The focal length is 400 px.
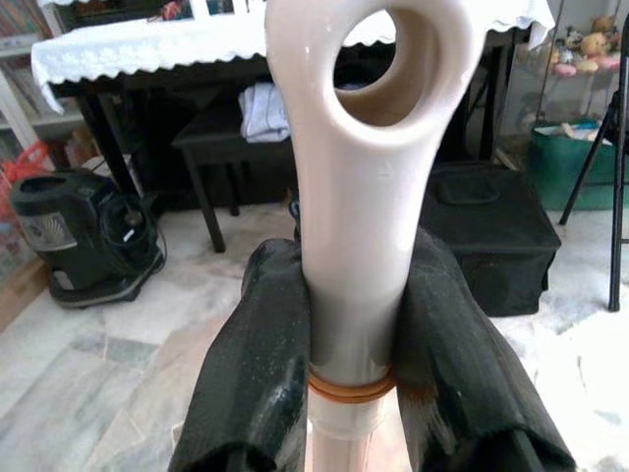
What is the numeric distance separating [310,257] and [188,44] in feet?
4.000

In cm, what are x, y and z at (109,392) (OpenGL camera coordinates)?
(-51.9, -39.6, -99.0)

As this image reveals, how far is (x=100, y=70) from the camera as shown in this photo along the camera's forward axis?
3.804 ft

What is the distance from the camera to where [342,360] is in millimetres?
82

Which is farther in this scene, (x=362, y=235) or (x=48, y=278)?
(x=48, y=278)

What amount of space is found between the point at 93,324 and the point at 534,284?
1.223 metres

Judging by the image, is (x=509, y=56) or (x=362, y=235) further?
(x=509, y=56)

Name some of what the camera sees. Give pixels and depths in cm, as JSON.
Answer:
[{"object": "cream broom handle", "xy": [367, 177], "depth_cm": 6.0}]

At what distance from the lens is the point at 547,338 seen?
97.5 centimetres

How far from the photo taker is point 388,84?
7.1 centimetres

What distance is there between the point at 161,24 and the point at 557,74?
51.68 inches

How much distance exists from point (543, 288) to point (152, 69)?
1.225m

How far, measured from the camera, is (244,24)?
1085 mm

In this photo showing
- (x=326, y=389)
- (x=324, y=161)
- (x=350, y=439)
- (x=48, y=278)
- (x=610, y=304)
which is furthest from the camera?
(x=48, y=278)

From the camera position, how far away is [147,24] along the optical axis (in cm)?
123.3

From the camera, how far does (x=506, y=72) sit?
118.1 cm

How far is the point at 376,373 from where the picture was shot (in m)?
0.086

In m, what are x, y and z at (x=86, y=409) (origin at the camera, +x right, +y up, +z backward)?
(-0.557, -0.424, -0.959)
